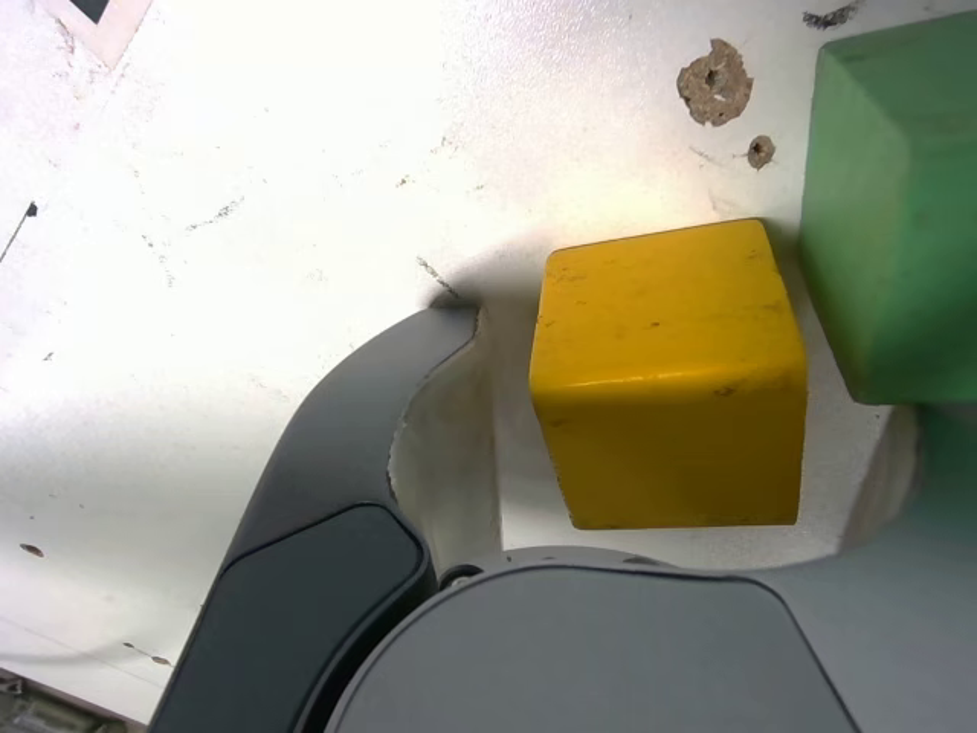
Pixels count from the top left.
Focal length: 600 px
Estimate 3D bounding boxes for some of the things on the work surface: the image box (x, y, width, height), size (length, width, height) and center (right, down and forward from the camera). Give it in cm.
yellow cube: [530, 220, 276, 310]; [3.9, 3.7, 4.1]; [3.2, 0.1, 11.1] cm

